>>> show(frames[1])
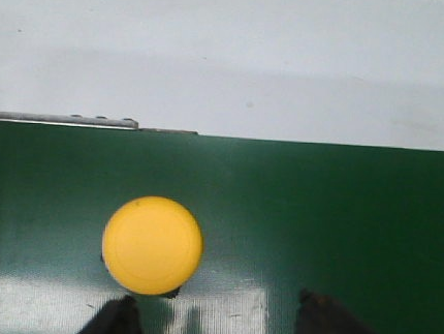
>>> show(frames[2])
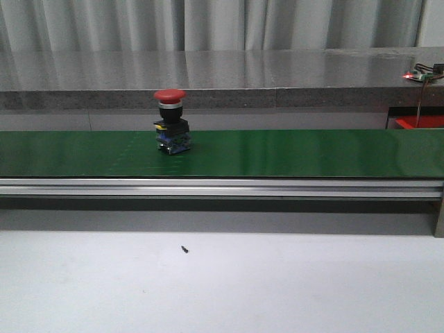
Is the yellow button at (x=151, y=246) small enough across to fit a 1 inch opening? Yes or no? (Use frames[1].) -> No.
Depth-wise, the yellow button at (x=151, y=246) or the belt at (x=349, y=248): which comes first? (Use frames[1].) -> The yellow button.
